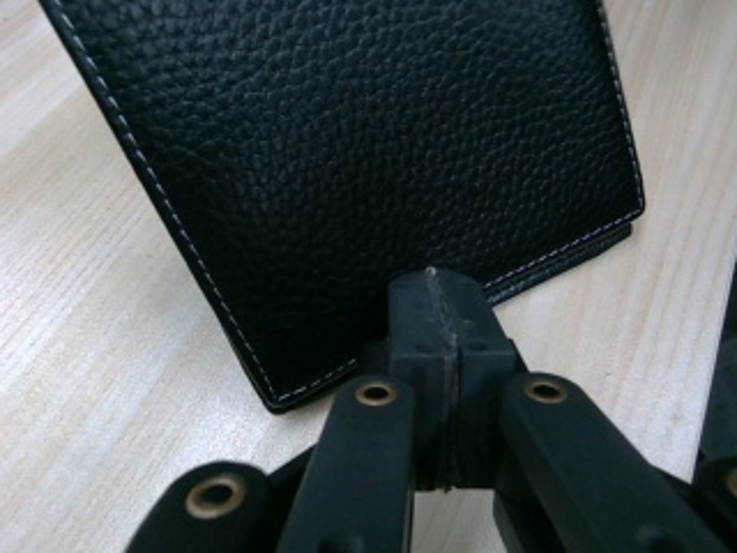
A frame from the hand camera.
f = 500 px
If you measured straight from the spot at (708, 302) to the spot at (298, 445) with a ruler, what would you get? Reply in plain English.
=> Measured in 3D, the distance from the spot at (708, 302) to the spot at (298, 445) is 0.104m.
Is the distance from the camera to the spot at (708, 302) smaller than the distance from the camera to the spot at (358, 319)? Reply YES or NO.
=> NO
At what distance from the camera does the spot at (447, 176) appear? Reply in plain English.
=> The depth of the spot at (447, 176) is 0.110m.
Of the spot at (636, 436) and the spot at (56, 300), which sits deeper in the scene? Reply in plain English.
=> Out of the spot at (636, 436) and the spot at (56, 300), the one further from the camera is the spot at (56, 300).
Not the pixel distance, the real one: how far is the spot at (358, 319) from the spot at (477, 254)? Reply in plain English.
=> As the crow flies, the spot at (358, 319) to the spot at (477, 254) is 0.037m.
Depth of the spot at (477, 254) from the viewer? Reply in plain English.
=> The spot at (477, 254) is at a depth of 0.116m.
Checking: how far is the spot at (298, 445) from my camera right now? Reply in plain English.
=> The spot at (298, 445) appears at a camera distance of 0.107m.
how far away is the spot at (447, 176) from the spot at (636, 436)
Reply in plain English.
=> The straight-line distance between the spot at (636, 436) and the spot at (447, 176) is 0.070m.
